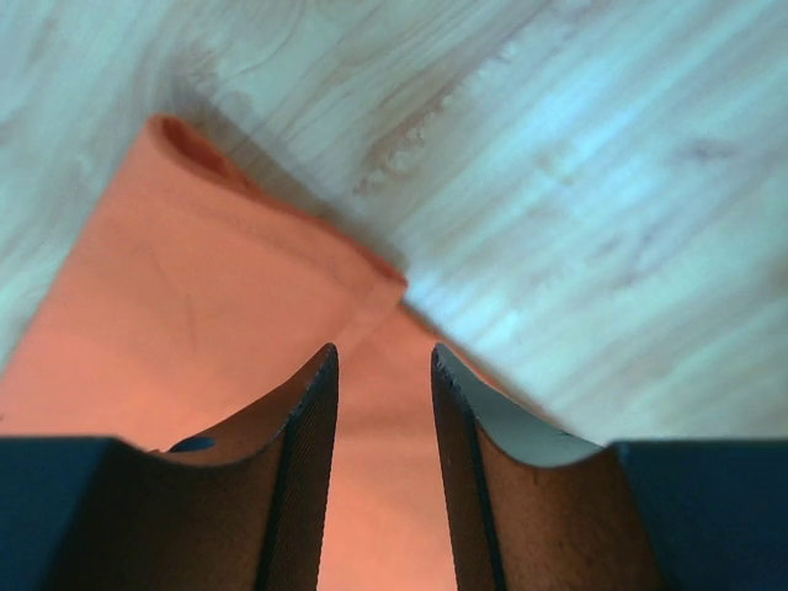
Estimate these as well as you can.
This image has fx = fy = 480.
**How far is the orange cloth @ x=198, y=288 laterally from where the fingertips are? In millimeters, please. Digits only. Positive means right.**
-70

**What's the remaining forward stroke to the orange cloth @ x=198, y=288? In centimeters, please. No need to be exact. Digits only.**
4

